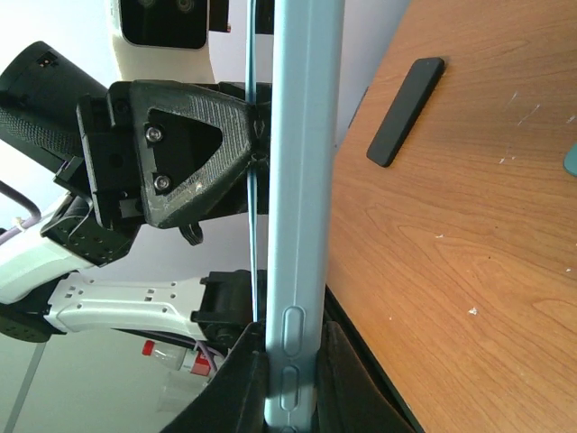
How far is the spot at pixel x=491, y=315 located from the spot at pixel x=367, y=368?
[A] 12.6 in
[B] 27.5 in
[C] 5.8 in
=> [C]
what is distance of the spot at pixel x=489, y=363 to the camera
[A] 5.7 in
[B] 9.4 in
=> [B]
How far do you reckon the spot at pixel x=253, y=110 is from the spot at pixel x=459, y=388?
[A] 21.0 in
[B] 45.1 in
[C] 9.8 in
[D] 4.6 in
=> [C]
